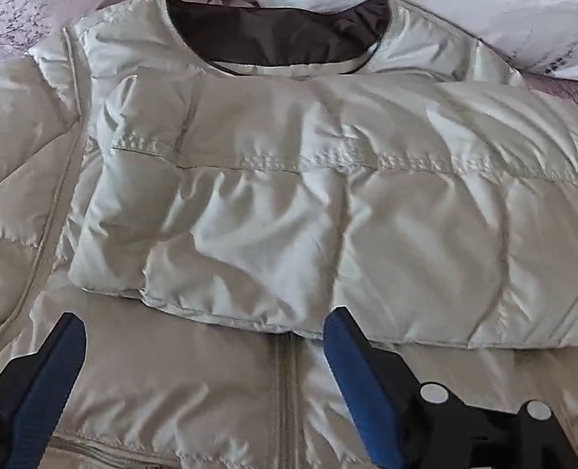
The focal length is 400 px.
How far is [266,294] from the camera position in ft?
0.555

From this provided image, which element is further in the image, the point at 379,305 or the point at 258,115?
the point at 258,115

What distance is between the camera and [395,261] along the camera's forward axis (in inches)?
7.14

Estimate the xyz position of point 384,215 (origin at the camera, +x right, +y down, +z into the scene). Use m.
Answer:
(0.049, -0.009, 0.195)

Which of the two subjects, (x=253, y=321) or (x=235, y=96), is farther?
(x=235, y=96)

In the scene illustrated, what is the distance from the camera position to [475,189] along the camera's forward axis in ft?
0.688

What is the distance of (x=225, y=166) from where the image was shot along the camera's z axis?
0.207m

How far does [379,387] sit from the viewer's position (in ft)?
0.256

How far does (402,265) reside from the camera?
180 millimetres

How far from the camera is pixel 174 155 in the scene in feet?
0.681

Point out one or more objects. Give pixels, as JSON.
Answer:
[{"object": "cream quilted jacket", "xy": [271, 437]}]

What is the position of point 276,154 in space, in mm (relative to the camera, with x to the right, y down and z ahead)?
(-6, -44, 214)

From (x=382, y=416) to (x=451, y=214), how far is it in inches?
5.88

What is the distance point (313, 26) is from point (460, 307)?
0.802 ft

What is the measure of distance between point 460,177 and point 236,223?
133mm

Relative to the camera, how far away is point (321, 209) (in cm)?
19.5

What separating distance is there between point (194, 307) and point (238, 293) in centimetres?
2.0
